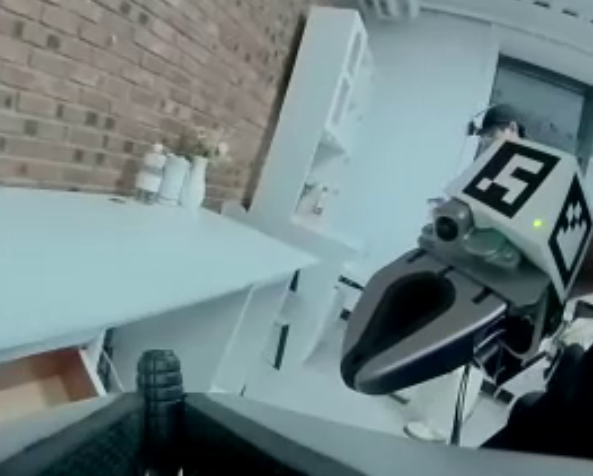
From where this photo was taken, how far away is the point at 341,165?
2.44 m

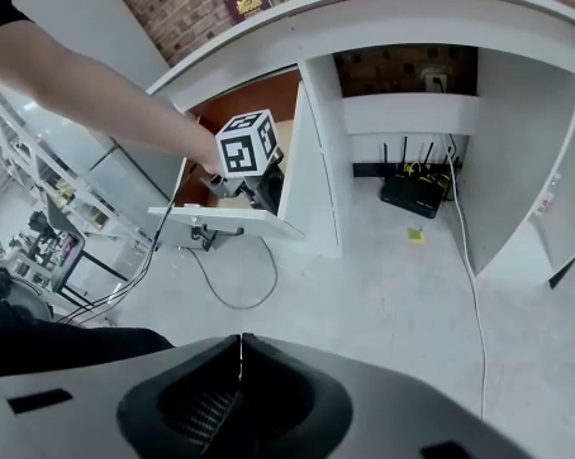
From where this photo was taken, how far away is the point at 274,281?
0.74 m

